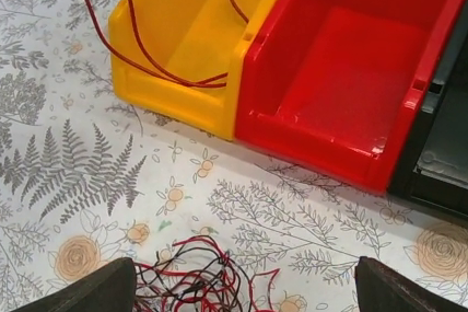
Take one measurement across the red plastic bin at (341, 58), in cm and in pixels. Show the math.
Actual size ≈ 12.0 cm
Opposite edges: (274, 8), (432, 74)
Size in the image = sqrt((432 - 274)^2 + (74 - 8)^2) = 171 px
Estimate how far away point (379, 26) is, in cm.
37.4
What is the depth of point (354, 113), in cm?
35.2
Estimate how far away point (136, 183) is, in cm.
37.3
